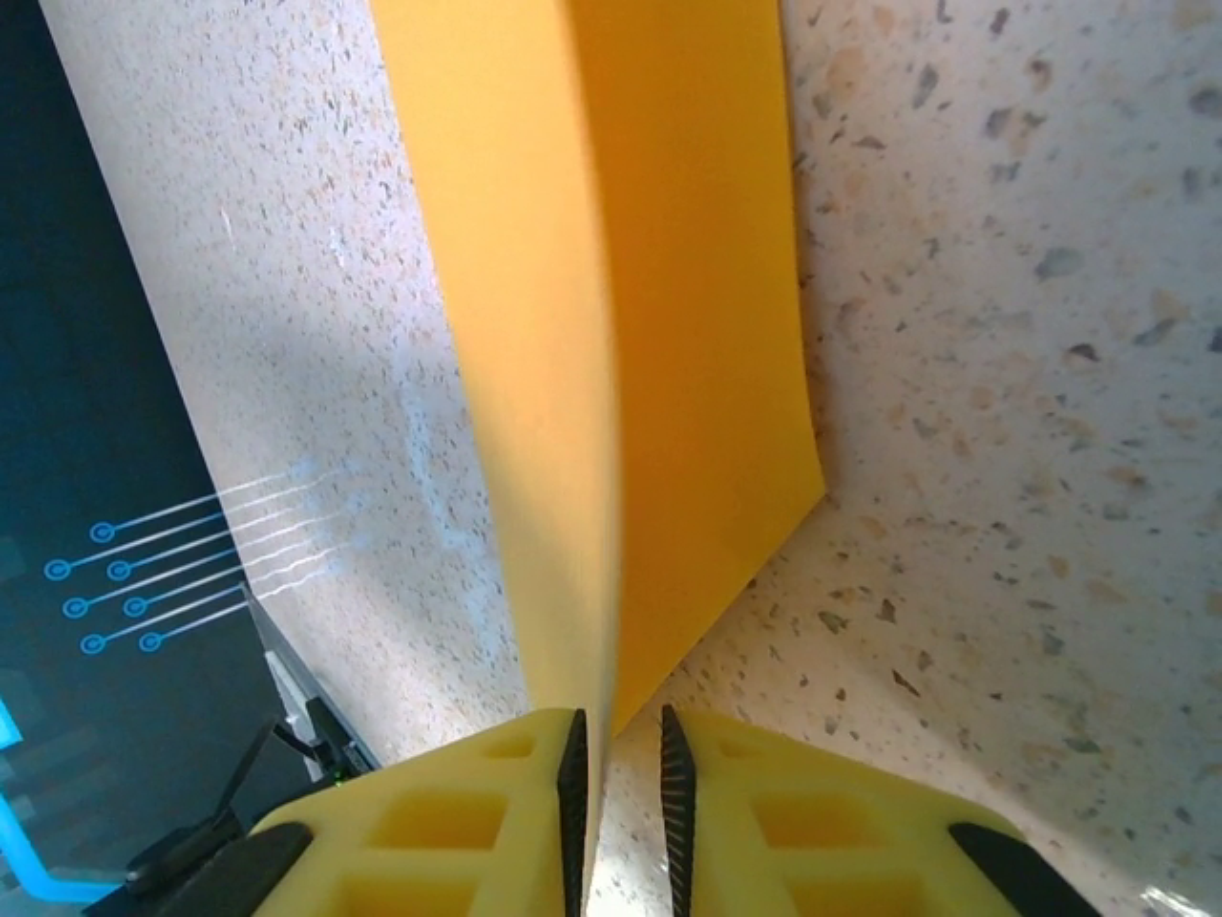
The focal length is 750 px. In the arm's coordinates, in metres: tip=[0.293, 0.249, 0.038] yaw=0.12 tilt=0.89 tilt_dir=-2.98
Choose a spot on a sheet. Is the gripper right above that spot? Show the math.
Sheet: pixel (650, 287)
Going straight down, the gripper lands at: (789, 635)
Offset right in the image ≈ -0.014 m
Offset up in the image ≈ 0.052 m
Image right, in the arm's axes = (cos(yaw), sin(yaw)) = (cos(0.12), sin(0.12)) = (0.993, 0.120)
Image up, in the arm's axes = (-sin(yaw), cos(yaw)) = (-0.120, 0.993)
Move = offset right * image right + offset up * image up = -0.014 * (0.993, 0.120) + 0.052 * (-0.120, 0.993) = (-0.020, 0.050) m
New position = tip + move = (0.293, 0.249) + (-0.020, 0.050) = (0.273, 0.299) m
Distance to move = sqrt((-0.020)^2 + 0.050^2) = 0.054 m
Lined up (within 0.02 m)? 0.054 >= 0.02, so no
